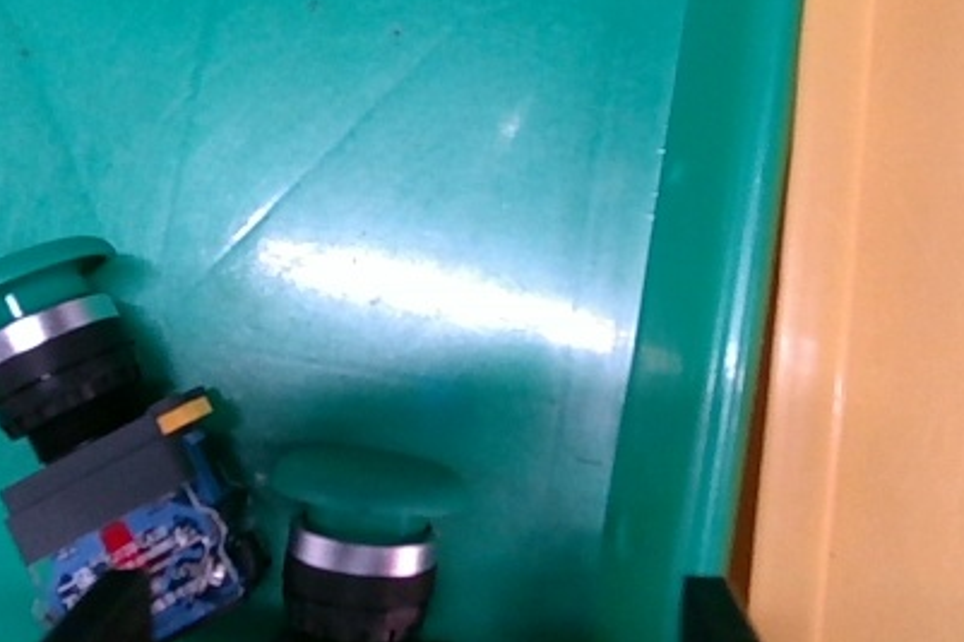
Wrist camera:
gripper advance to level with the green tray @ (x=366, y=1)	6 centimetres
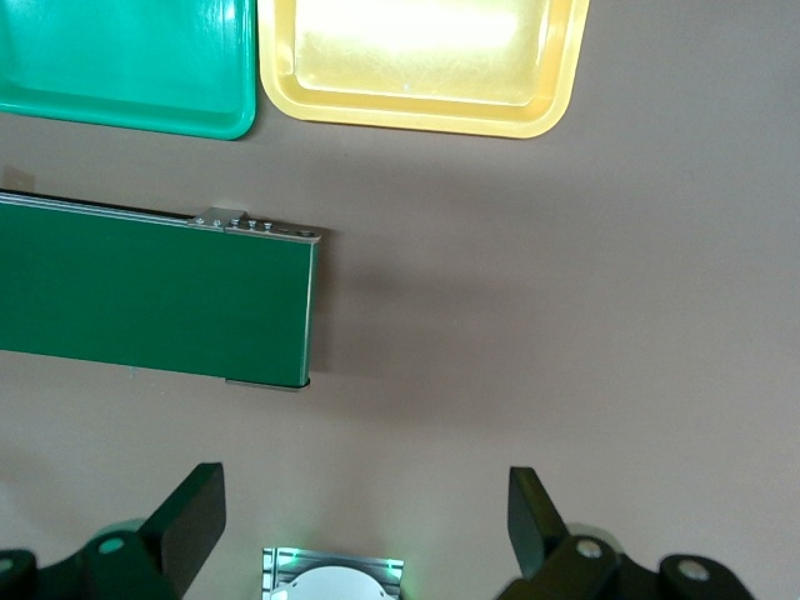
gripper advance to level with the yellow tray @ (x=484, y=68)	29 centimetres
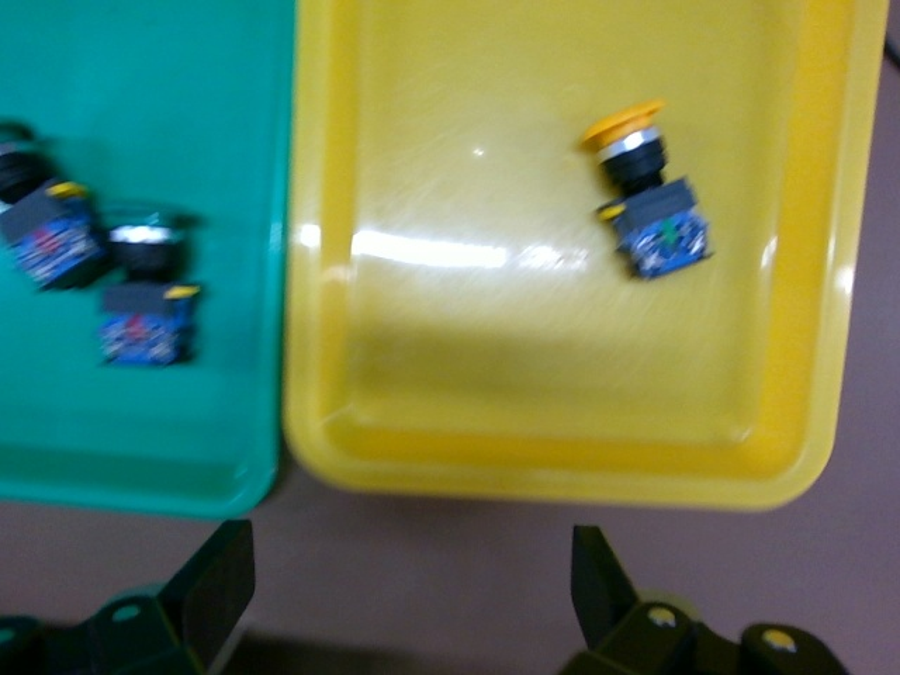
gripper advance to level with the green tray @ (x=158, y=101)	13 centimetres
